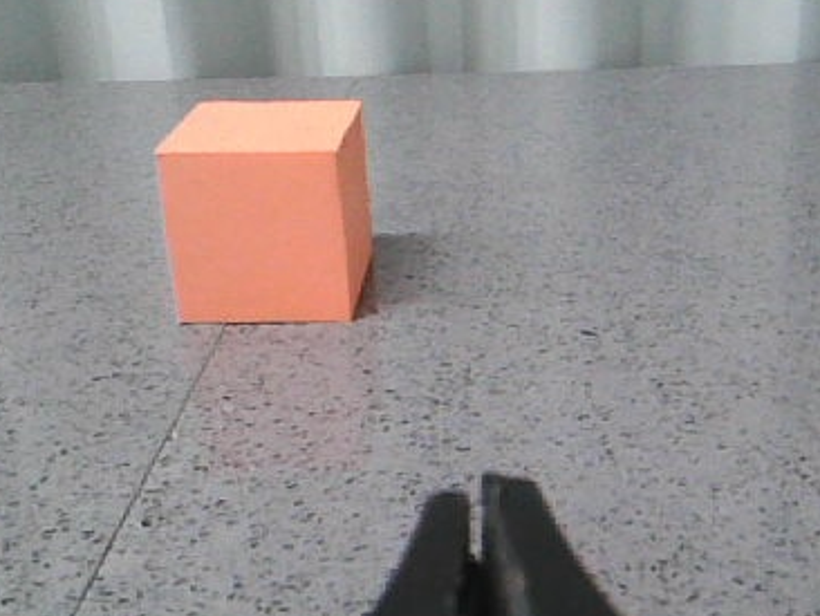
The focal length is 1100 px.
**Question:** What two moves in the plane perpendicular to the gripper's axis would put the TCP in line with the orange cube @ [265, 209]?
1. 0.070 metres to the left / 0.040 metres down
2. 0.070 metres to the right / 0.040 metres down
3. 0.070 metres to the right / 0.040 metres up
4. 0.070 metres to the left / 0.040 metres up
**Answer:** 1

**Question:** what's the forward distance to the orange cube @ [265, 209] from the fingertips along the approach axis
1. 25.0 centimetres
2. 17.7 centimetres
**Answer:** 1

